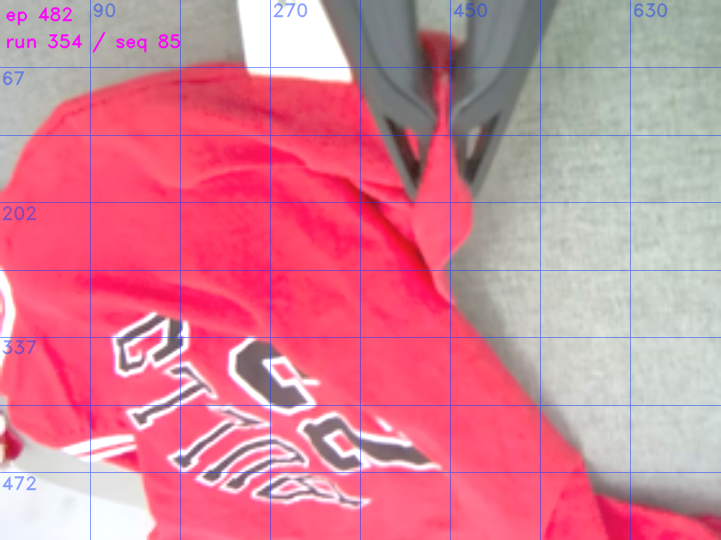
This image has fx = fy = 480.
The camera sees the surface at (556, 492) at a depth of 16cm.
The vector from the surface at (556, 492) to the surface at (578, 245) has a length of 9cm.
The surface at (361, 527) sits 27cm from the camera.
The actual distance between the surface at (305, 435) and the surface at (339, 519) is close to 7cm.
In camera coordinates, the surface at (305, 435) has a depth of 23cm.
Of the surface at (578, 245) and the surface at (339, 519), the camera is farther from the surface at (339, 519).
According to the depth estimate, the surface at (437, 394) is 15cm from the camera.
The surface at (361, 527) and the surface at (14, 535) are 96cm apart.
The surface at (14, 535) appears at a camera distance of 94cm.
